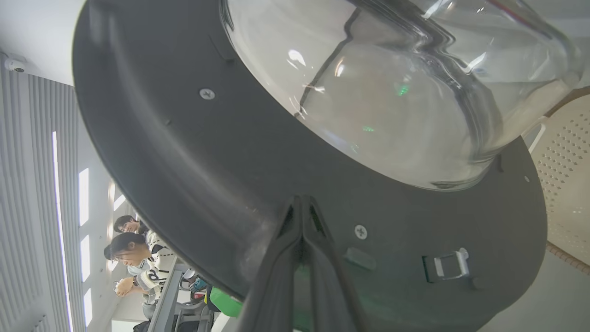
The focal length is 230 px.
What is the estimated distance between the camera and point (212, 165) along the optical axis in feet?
0.37

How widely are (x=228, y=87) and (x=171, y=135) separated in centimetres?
4.6

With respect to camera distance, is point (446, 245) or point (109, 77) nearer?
point (109, 77)

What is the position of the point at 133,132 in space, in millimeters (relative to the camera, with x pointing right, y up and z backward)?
(-80, 17, -112)

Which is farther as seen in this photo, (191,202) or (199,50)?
(199,50)

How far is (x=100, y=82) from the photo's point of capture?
4.50 inches

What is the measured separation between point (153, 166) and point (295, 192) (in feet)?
0.23

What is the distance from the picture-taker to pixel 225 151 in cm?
11.8

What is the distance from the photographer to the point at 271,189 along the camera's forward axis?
11.8cm

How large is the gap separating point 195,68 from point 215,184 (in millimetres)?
74

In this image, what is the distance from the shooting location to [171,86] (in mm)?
123

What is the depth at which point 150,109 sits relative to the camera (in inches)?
4.54

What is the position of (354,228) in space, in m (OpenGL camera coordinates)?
(0.034, -0.035, -0.127)

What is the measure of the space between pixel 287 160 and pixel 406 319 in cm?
10.6

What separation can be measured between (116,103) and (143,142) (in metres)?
0.03

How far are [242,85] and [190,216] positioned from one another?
8.6 centimetres

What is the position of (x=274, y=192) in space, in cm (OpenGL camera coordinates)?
(-1.0, -1.4, -11.8)

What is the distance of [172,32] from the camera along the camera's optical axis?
13.7 centimetres

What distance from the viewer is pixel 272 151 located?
13.0cm

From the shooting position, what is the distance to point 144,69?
0.399ft

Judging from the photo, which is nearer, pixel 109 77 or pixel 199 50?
pixel 109 77
